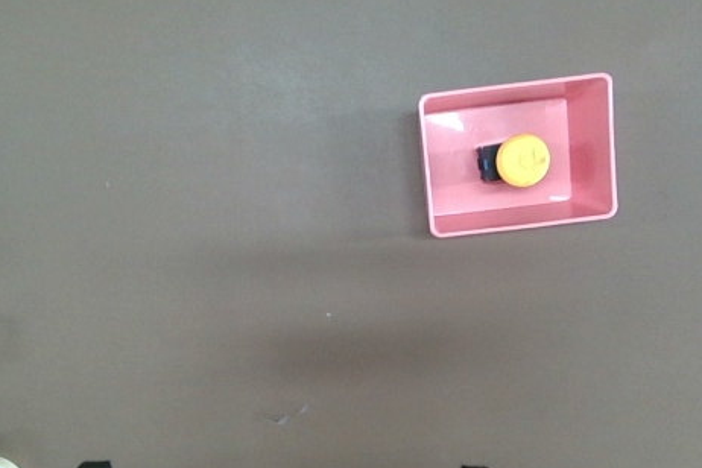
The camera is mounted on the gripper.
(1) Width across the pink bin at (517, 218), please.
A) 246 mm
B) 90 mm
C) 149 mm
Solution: C) 149 mm
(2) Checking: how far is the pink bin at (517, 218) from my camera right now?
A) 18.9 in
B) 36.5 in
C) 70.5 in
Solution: A) 18.9 in
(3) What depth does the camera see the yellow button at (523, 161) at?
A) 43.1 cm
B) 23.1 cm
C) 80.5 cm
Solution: A) 43.1 cm
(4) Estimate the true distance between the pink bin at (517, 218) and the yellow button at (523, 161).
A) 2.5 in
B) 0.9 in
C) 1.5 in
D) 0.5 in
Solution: A) 2.5 in
